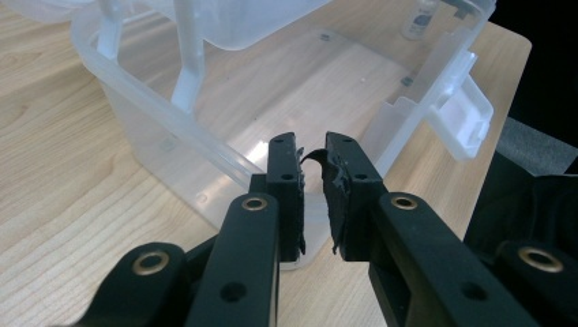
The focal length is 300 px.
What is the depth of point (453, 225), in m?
0.243
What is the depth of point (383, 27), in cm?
43.0
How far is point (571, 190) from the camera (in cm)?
29.2
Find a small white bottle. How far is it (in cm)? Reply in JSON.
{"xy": [415, 27], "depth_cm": 40.7}
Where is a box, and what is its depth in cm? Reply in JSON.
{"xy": [225, 72], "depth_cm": 31.3}
